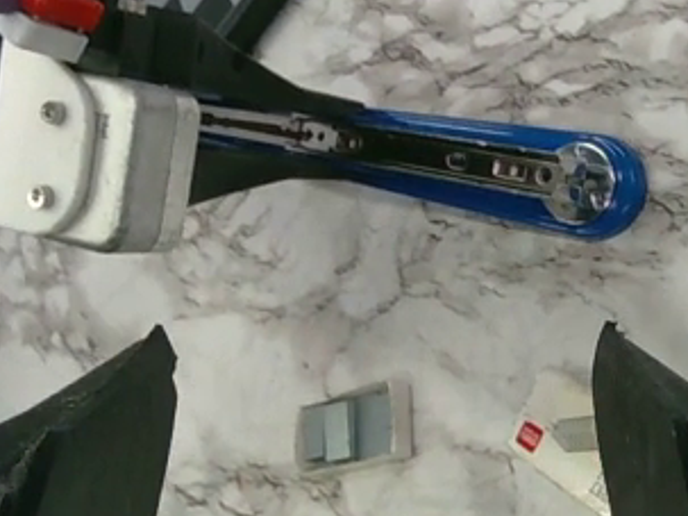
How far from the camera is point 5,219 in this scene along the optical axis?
0.221m

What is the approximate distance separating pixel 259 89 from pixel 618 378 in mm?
213

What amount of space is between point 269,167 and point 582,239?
0.116m

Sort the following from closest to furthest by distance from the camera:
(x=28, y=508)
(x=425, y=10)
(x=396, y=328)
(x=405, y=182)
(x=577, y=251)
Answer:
(x=28, y=508) < (x=577, y=251) < (x=405, y=182) < (x=396, y=328) < (x=425, y=10)

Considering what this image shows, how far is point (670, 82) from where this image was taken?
30.3 cm

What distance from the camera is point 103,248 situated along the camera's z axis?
221mm

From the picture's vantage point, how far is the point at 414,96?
40.3 centimetres

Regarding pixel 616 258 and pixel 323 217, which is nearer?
pixel 616 258

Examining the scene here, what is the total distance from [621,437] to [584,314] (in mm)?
185

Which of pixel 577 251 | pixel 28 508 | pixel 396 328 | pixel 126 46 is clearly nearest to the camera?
pixel 28 508

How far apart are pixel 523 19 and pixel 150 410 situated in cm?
27.6

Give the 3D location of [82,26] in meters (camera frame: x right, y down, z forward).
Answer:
(-0.060, -0.053, 0.210)

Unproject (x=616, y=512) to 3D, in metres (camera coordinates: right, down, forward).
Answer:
(0.041, 0.038, 0.132)

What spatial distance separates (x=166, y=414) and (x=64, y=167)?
3.47 inches

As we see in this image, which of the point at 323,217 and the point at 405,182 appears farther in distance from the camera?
the point at 323,217

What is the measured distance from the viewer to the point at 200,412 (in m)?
0.467

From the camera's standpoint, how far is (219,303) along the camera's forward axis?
47.9 centimetres

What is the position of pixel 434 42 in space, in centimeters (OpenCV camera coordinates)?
(4.2, -9.8, 40.2)

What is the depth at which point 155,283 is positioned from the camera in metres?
0.534

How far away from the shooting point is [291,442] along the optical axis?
1.341ft

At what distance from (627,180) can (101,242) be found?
6.80 inches

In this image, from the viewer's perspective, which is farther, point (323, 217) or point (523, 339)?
point (323, 217)

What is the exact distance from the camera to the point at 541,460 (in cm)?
28.7
